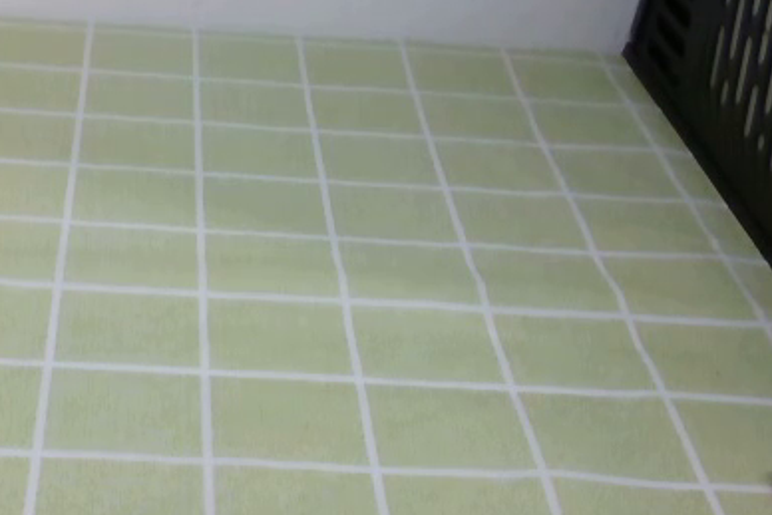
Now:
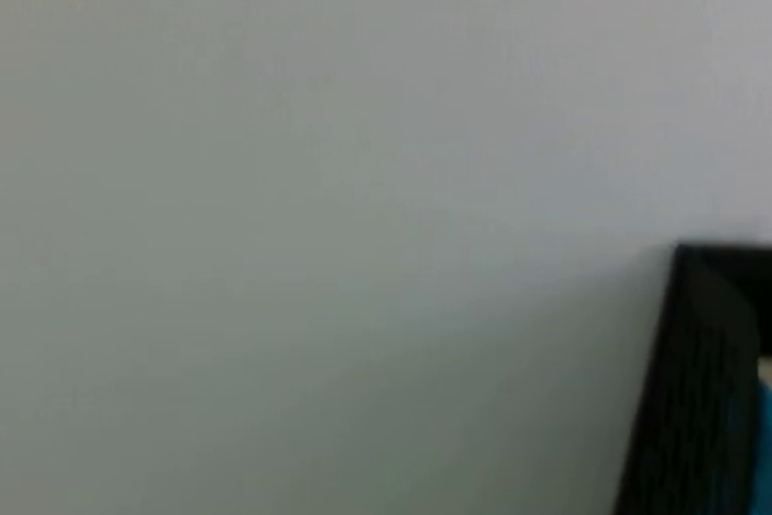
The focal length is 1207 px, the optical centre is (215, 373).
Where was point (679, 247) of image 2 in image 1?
out of view
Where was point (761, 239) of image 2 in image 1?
out of view
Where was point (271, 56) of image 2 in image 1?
out of view
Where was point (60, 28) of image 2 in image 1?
out of view
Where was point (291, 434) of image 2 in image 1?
out of view
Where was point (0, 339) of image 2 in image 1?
out of view
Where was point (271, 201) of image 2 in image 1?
out of view
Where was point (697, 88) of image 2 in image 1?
out of view
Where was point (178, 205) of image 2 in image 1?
out of view
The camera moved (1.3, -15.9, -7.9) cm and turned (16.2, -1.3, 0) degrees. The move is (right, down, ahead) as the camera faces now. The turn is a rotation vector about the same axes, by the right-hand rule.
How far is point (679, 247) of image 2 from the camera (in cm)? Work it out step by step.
In image 1: out of view, so can't triangulate
Depth ≈ 57.6 cm
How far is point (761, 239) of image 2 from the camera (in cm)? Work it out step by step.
In image 1: out of view, so can't triangulate
Depth ≈ 57.5 cm
